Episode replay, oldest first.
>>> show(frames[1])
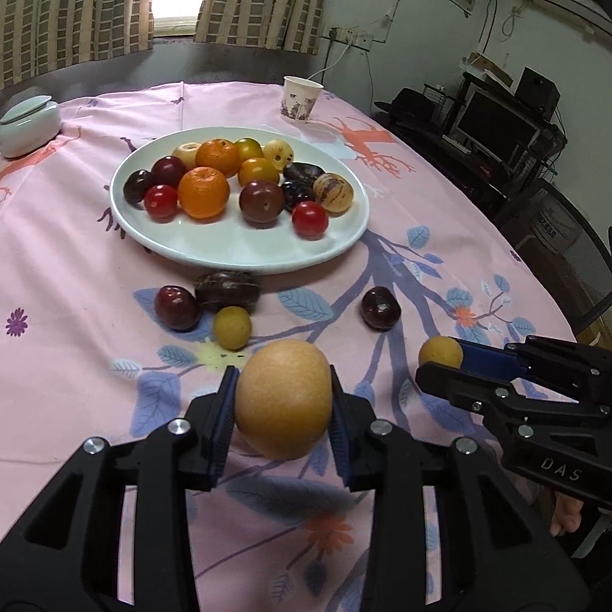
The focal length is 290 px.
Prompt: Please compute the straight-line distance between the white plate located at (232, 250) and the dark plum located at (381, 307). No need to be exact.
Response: 0.13 m

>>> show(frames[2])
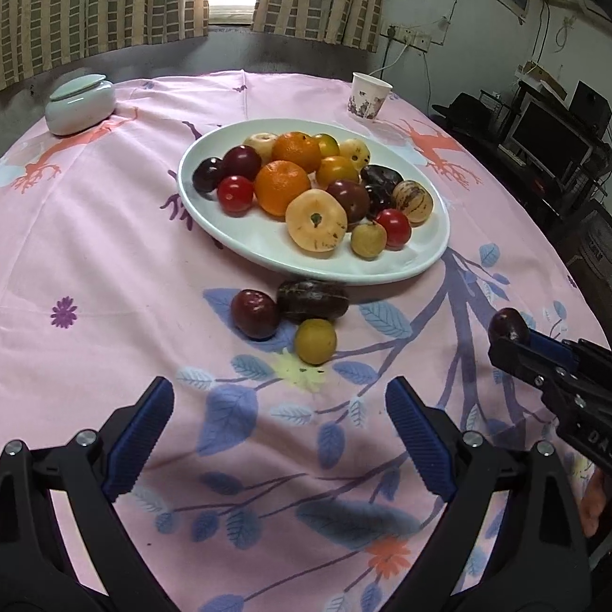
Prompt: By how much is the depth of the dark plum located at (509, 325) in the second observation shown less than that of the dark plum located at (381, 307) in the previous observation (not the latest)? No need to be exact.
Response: 0.07 m

